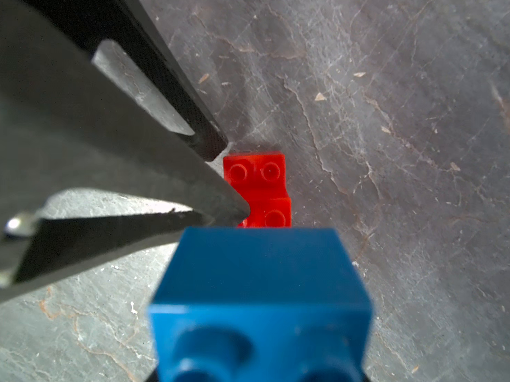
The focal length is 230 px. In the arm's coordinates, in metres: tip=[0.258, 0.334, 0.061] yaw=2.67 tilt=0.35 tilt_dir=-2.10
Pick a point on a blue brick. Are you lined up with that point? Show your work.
Blue brick: at (276, 323)
Going straight down, the gripper lands at: (255, 249)
Error right in the image ≈ 0.002 m
Error up in the image ≈ 0.034 m (as if seen from straight overhead; perspective puts the point's pixel below the landing spot)
Image right, in the arm's axes = (cos(yaw), sin(yaw)) = (cos(2.67), sin(2.67)) = (-0.891, 0.454)
Image up, in the arm's axes = (-sin(yaw), cos(yaw)) = (-0.454, -0.891)
Move = error right · image right + error up · image up = 0.002 · (-0.891, 0.454) + 0.034 · (-0.454, -0.891) = (-0.017, -0.029) m
New position = tip + move = (0.258, 0.334) + (-0.017, -0.029) = (0.241, 0.305) m
Length of the move = √((-0.017)² + (-0.029)²) = 0.034 m
Lined up (within 0.02 m)? 0.034 ≥ 0.02, so no
